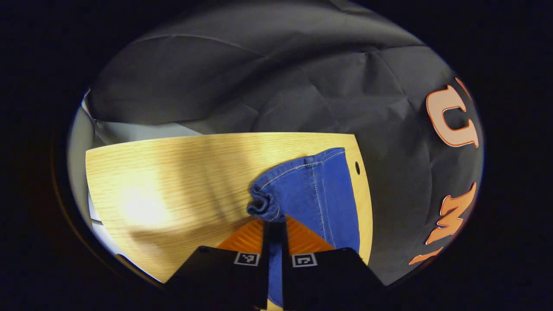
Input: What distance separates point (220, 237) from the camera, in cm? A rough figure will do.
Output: 10 cm
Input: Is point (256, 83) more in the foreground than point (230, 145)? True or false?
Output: false
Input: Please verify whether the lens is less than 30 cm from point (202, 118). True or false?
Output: false
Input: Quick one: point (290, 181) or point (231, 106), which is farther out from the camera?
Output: point (231, 106)
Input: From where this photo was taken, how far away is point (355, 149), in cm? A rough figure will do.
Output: 53 cm
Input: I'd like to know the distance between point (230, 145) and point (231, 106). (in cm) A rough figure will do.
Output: 61 cm
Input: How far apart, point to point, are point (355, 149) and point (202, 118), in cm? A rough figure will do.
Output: 81 cm
